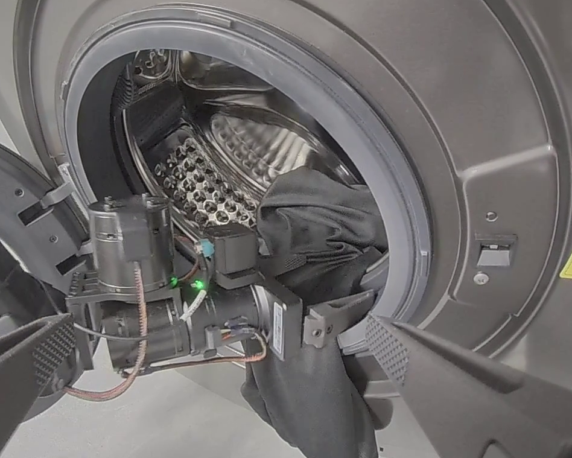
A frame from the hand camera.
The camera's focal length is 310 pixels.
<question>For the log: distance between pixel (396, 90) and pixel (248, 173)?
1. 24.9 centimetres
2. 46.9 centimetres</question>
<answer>2. 46.9 centimetres</answer>
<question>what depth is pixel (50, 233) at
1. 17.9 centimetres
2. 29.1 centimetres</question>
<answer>2. 29.1 centimetres</answer>
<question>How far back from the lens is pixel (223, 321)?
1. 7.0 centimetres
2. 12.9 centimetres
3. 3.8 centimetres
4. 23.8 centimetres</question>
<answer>4. 23.8 centimetres</answer>
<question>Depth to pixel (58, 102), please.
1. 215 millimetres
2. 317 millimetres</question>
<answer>1. 215 millimetres</answer>
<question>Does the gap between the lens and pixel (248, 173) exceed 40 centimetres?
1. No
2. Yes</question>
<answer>2. Yes</answer>
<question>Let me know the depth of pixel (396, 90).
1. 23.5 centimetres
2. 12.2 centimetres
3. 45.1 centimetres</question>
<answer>2. 12.2 centimetres</answer>
